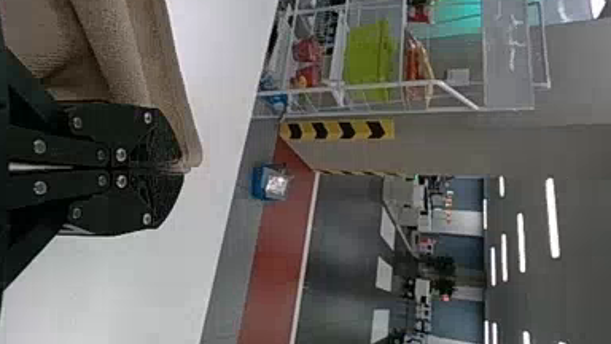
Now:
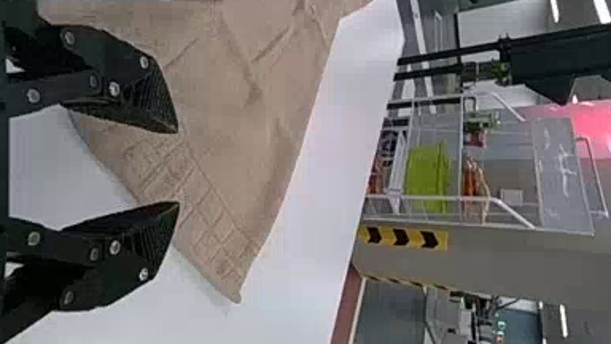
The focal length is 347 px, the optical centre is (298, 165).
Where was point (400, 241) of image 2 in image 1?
[346, 134]
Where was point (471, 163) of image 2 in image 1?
[415, 42]
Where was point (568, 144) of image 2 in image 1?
[520, 12]
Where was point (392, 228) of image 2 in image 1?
[337, 122]
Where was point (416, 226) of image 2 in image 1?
[361, 118]
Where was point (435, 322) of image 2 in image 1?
[391, 201]
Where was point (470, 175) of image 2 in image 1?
[413, 57]
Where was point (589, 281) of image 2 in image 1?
[525, 153]
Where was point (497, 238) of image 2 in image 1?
[442, 121]
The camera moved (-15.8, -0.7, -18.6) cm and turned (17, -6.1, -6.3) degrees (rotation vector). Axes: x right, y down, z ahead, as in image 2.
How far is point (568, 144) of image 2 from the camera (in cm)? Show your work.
Match in image 1: (520, 12)
Lens distortion: small
Without the rotation = (520, 12) rotated by (-17, 6.1, 6.3) degrees = (567, 143)
Disparity in x = 567 − 568 = -1 px, too small to triangulate
Depth ≈ 182.0 cm
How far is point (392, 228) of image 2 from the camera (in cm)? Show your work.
Match in image 1: (337, 122)
Lens distortion: small
Without the rotation = (337, 122) rotated by (-17, 6.1, 6.3) degrees = (375, 233)
Disparity in x = 375 − 392 = -17 px
Pixels from centre = 375 − 298 = 77 px
Depth = (focal length × move right − pixels from centre × move ahead) / disparity = (347 × (-15.8) − 77 × (-18.6)) / (-17) = (-5482.6 − (-1432.2)) / (-17) = -4050.4 / (-17) = 238.3 cm
